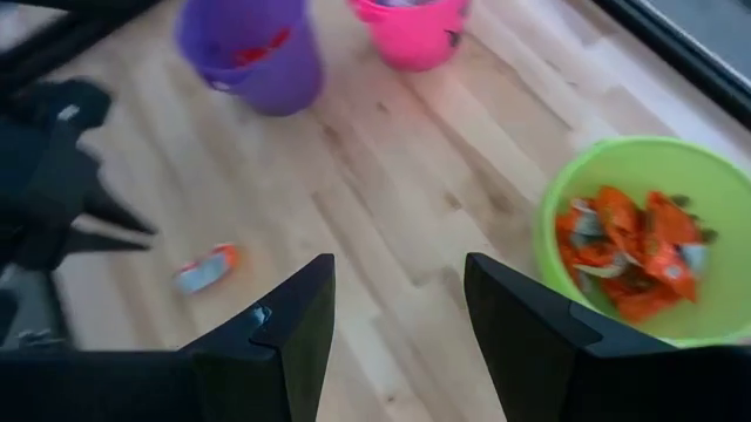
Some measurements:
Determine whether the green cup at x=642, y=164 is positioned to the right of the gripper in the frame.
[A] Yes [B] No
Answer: A
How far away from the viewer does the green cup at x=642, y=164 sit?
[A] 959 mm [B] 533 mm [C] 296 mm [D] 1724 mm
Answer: C
